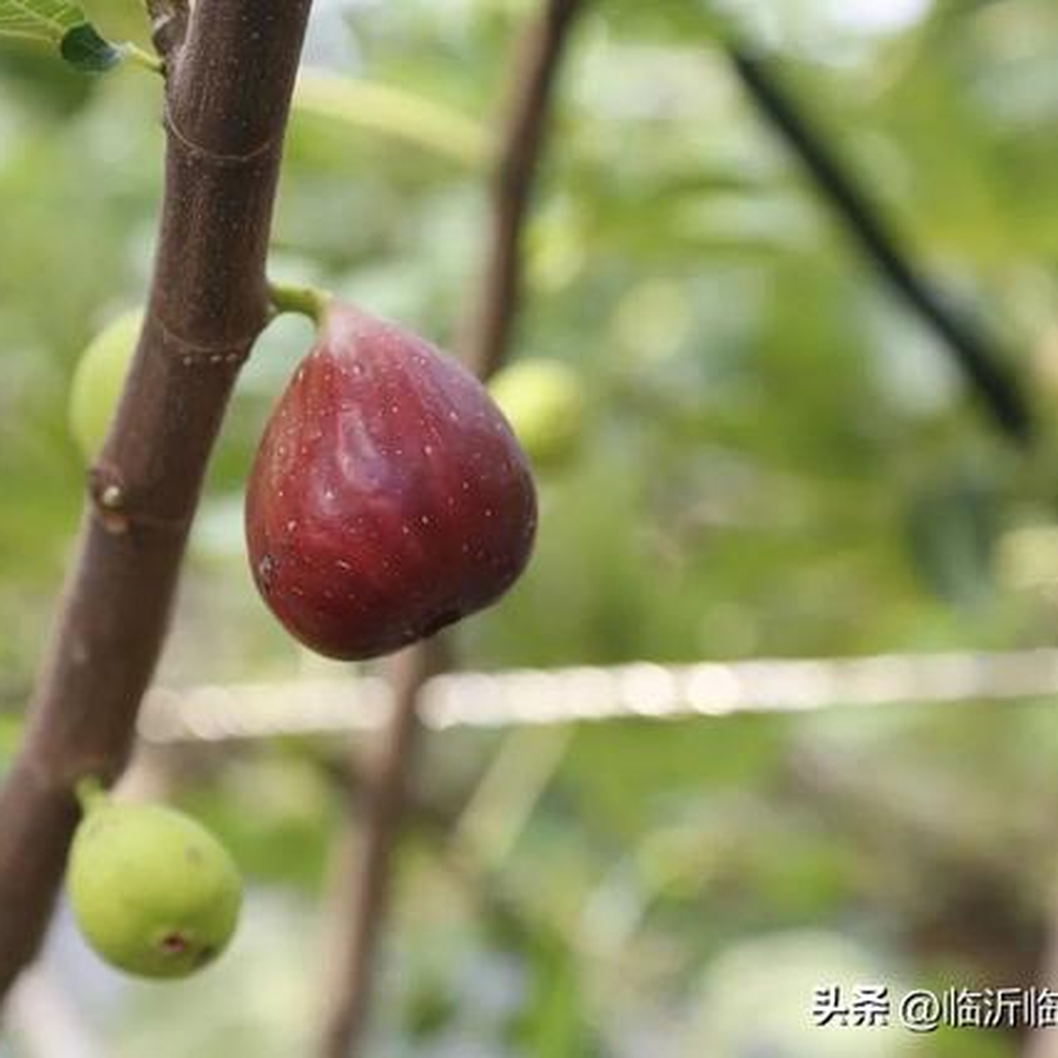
distance between the ripe purple fig at x=385, y=494 and the surface at x=499, y=504 - 0.7 inches
the surface at x=372, y=400 camera depth - 17.1 inches
measured distance the surface at x=417, y=598 to the surface at x=211, y=132 - 3.2 inches
the ripe purple fig at x=385, y=494 depth estimate - 17.0 inches
